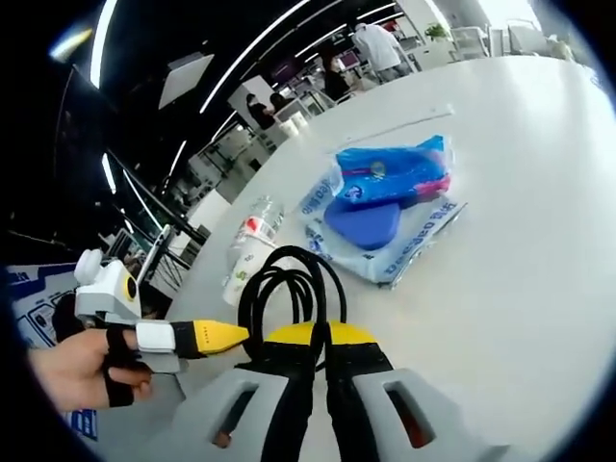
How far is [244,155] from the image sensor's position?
178.68 inches

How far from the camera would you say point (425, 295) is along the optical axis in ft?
0.437

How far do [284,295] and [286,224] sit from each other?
142 millimetres

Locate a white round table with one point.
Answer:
[539, 250]

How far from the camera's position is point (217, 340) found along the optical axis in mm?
129

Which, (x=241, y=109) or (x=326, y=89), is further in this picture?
(x=241, y=109)

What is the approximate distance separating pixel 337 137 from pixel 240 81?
19.093 ft

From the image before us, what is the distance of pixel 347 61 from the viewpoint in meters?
2.256

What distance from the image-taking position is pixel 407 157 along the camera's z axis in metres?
0.201

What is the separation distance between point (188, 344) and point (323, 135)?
63.1cm

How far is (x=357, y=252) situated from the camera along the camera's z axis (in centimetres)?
19.9

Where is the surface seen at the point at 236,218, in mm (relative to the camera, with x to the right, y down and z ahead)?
(-243, -46, 567)

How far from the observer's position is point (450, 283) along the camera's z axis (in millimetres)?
125

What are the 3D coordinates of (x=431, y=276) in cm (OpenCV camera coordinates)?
(8.9, 3.4, 13.9)

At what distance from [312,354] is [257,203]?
301 mm

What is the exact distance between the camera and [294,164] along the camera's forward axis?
56.1cm

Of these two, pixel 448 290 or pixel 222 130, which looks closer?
pixel 448 290

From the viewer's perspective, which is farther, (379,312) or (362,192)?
(362,192)
